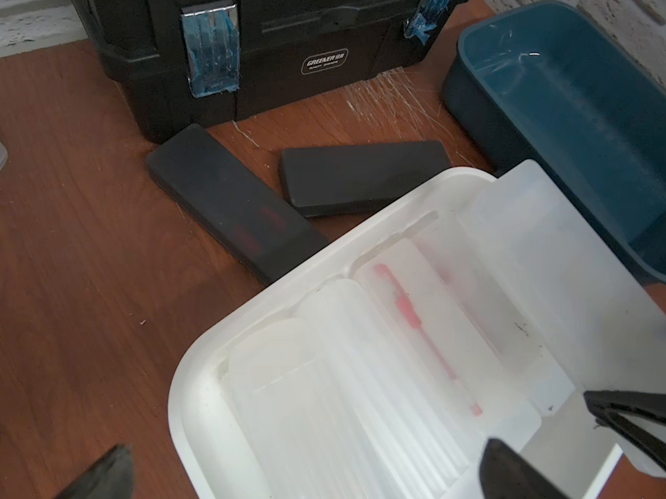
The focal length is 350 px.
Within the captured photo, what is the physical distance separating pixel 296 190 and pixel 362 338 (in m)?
0.152

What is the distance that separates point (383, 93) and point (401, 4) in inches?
4.33

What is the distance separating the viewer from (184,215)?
1.131 feet

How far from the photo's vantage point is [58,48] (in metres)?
0.392

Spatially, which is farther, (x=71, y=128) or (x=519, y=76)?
(x=519, y=76)

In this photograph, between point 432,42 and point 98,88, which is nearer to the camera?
point 98,88

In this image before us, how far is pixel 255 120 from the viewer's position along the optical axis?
40.8cm

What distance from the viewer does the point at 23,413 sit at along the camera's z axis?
0.254 m

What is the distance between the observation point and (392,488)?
0.274 m

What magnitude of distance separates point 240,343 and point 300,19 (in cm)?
26.8

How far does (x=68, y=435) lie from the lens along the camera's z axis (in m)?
0.255

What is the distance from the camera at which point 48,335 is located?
27.8 cm

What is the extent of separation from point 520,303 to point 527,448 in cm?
15.9

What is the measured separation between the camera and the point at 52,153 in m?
0.340

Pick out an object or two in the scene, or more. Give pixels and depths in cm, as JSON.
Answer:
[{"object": "red pen", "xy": [407, 311], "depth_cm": 35.0}]

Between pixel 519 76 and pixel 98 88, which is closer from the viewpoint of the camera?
pixel 98 88

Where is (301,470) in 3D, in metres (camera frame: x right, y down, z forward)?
(-0.025, 0.155, 0.260)

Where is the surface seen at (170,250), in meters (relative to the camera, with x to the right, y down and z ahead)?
(-0.156, 0.001, 0.328)
